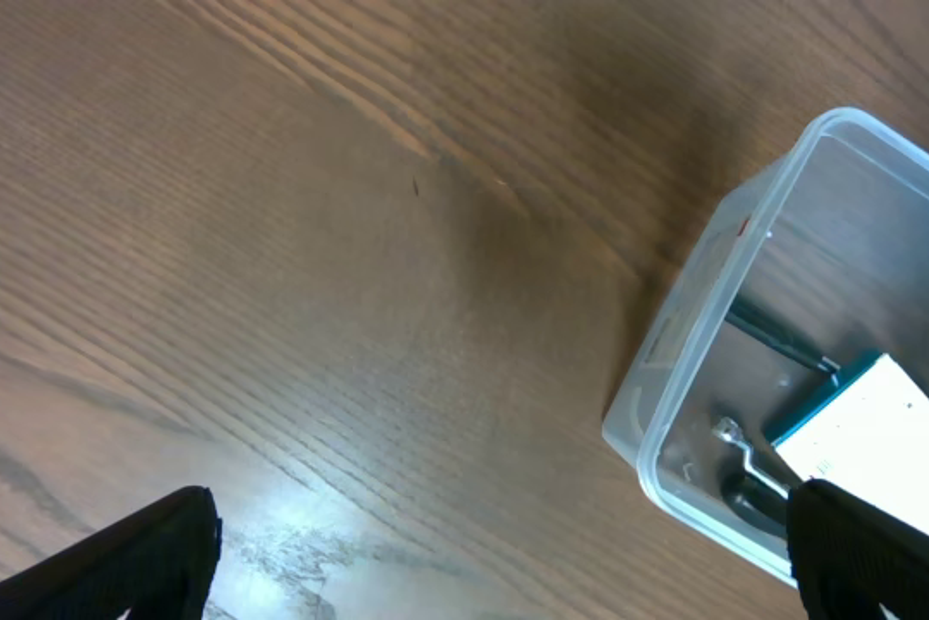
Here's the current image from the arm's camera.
how far sideways is the box located at (864, 243) from the tool tip
Tell me briefly. -> It's 8.3 inches to the right.
What distance separates the box located at (864, 243) from the camera? Tell me briefly. -> Approximately 13.5 inches.
